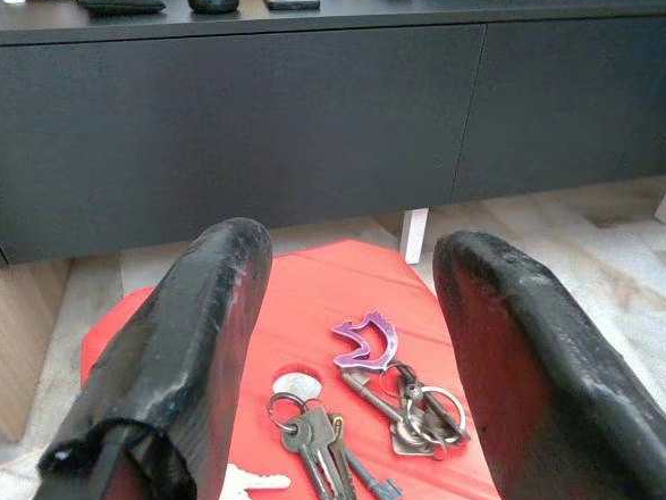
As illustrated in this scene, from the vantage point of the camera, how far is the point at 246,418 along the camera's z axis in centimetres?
28.3

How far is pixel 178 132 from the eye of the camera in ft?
2.109

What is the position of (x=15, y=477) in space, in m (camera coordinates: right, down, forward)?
(-0.470, 0.337, 0.676)

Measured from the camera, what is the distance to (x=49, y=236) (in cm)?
68.7

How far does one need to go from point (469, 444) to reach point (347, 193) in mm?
558

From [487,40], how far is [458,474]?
633 millimetres

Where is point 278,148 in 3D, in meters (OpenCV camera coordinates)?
(-0.085, -0.157, 0.700)

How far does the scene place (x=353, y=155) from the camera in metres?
0.743

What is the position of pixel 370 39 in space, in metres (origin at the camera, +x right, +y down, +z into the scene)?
(0.052, -0.297, 0.634)

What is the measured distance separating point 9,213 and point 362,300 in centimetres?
57.3

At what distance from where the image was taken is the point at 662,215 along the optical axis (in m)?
1.201

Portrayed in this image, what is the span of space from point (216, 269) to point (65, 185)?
0.689m

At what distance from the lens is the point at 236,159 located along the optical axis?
0.693 metres

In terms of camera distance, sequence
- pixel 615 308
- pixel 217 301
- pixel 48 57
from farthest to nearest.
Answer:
pixel 615 308
pixel 48 57
pixel 217 301

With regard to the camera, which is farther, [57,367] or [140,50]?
[57,367]

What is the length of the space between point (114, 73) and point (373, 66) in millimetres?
355

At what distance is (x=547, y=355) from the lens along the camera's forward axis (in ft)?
0.198

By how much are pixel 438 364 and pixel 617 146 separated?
0.792m

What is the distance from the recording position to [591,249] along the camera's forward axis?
1113 millimetres

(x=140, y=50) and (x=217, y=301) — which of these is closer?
(x=217, y=301)

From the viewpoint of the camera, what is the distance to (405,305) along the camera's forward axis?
0.363 meters

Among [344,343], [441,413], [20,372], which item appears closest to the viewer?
[441,413]

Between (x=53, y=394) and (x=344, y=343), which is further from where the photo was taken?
(x=53, y=394)
